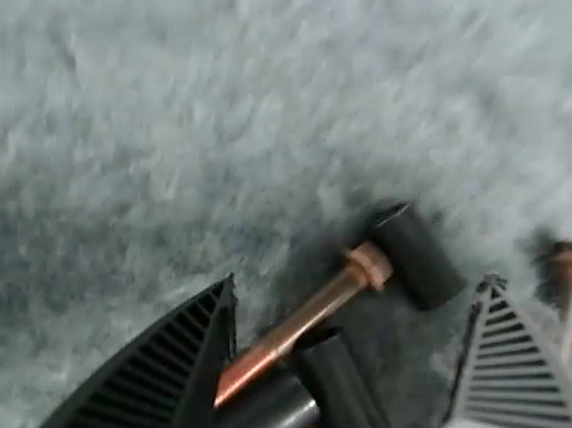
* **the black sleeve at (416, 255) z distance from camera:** 7 inches
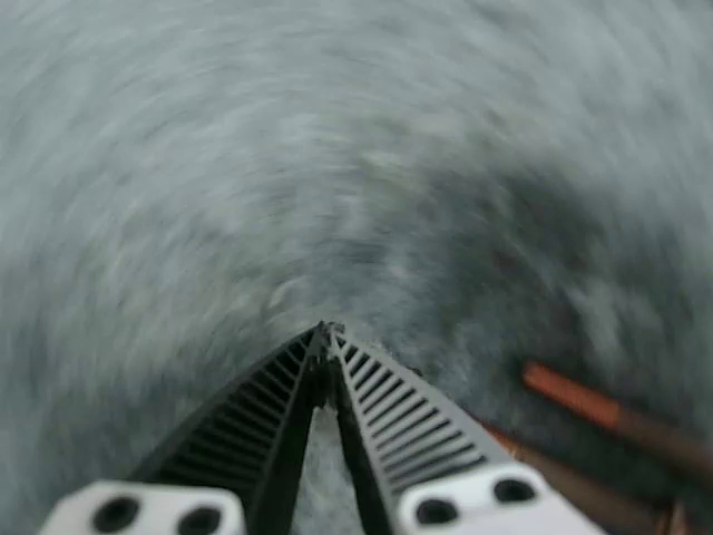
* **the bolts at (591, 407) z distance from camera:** 6 inches
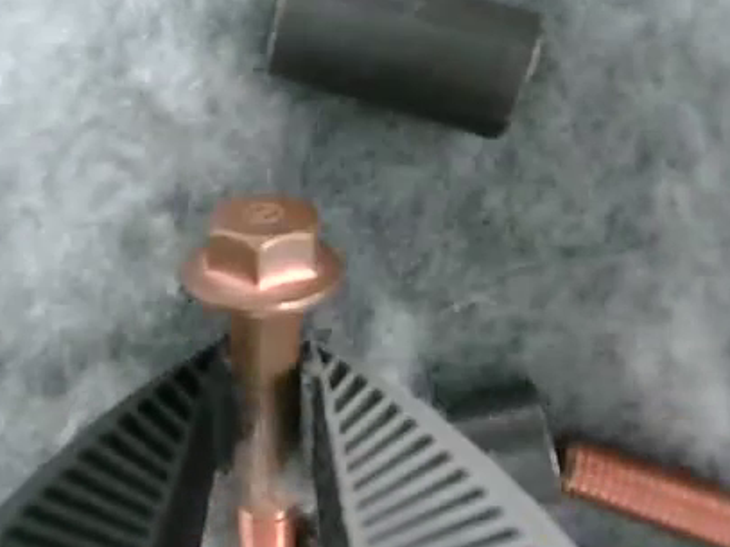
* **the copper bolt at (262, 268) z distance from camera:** 4 inches
